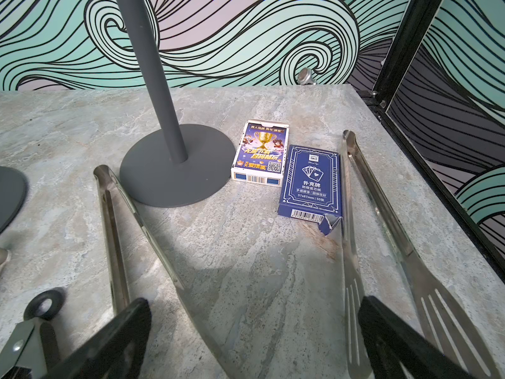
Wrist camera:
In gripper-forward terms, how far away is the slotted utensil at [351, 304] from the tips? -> roughly 4.8 cm
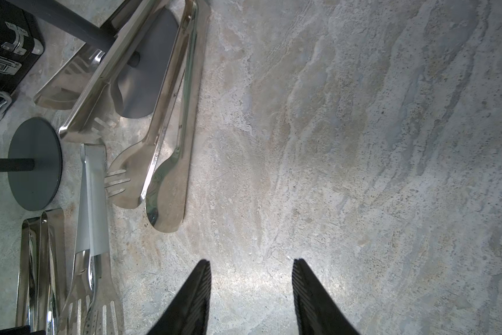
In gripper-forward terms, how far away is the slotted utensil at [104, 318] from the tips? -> roughly 7.9 cm
